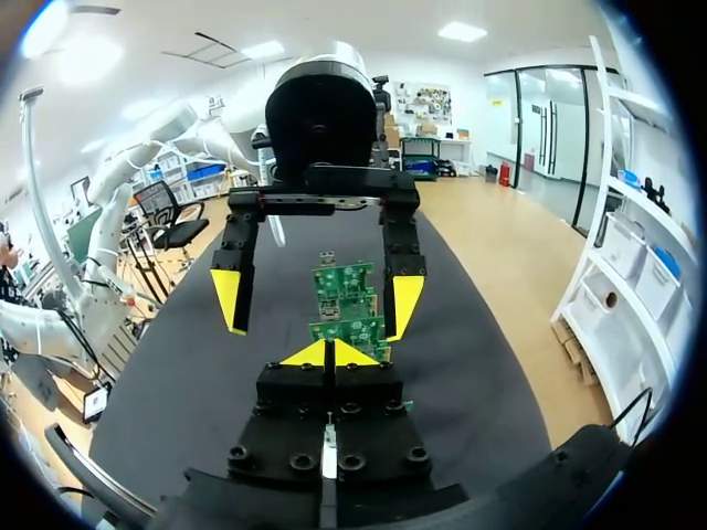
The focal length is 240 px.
Is the camera more than 32 inches away from the spot at pixel x=220, y=341? Answer in JSON. Answer: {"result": false}
Is the camera more than 40 inches away from the spot at pixel x=319, y=253? Answer in JSON. Answer: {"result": false}
Is the camera more than 79 inches away from the spot at pixel x=417, y=154? Answer in JSON. Answer: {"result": true}
Is the camera more than 300 inches away from the spot at pixel x=413, y=105? Answer in JSON. Answer: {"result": false}
Is the camera more than 6 inches away from the spot at pixel x=422, y=324? Answer in JSON. Answer: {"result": true}
